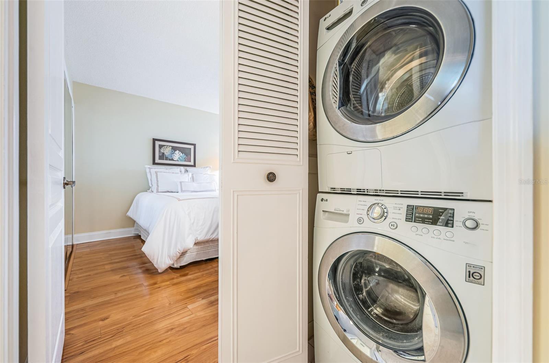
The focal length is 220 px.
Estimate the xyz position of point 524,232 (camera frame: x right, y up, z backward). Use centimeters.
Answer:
(62, -13, -54)

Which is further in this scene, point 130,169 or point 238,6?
point 130,169

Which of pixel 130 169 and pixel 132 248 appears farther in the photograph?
pixel 130 169

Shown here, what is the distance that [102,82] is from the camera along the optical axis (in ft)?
10.5

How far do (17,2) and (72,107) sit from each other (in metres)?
2.67

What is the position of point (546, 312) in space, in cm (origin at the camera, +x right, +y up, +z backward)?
(67, -32, -53)

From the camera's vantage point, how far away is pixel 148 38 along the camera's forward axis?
226 centimetres

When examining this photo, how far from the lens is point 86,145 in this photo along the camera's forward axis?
3240 mm

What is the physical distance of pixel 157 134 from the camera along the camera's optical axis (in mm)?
3902

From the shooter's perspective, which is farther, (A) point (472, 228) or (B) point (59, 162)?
(B) point (59, 162)

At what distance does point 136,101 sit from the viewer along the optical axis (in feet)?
12.1

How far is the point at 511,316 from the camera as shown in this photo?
21.4 inches

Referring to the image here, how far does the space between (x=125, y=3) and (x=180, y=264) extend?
7.98 ft

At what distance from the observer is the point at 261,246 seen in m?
0.99

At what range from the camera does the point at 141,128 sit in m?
3.74

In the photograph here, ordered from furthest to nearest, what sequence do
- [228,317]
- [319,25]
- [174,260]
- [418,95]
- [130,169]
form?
[130,169]
[174,260]
[319,25]
[228,317]
[418,95]

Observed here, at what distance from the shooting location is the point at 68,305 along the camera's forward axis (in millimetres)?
1641

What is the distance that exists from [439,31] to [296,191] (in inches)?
30.2

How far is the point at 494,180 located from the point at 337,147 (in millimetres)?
532

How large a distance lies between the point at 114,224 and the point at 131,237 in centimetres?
35

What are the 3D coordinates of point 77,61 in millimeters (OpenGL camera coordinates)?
(-2404, 1467, -2641)

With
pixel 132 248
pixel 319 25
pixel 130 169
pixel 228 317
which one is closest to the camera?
pixel 228 317

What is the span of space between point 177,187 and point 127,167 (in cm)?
92
